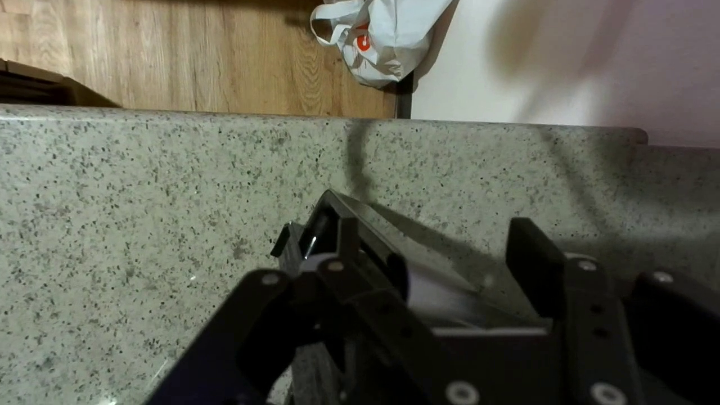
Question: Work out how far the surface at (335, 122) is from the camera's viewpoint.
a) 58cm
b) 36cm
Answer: b

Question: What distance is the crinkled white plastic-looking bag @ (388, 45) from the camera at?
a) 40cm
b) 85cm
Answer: b

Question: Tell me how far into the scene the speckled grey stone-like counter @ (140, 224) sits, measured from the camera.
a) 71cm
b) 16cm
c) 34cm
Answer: c

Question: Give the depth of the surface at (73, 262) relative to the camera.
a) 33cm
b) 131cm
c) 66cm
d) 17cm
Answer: a

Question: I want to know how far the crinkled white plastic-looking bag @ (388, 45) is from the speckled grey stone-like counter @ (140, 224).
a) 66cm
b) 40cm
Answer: a

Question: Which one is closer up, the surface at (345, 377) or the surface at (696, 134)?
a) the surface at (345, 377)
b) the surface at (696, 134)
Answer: a

